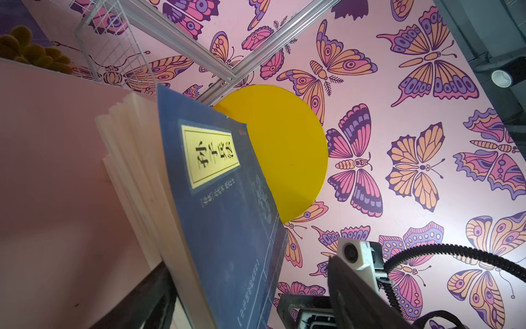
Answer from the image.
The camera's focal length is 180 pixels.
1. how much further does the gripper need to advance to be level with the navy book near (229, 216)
about 0.033 m
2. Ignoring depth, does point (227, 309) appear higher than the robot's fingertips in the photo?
no
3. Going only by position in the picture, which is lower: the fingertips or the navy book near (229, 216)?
the fingertips
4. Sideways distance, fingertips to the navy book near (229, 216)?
0.017 m to the left
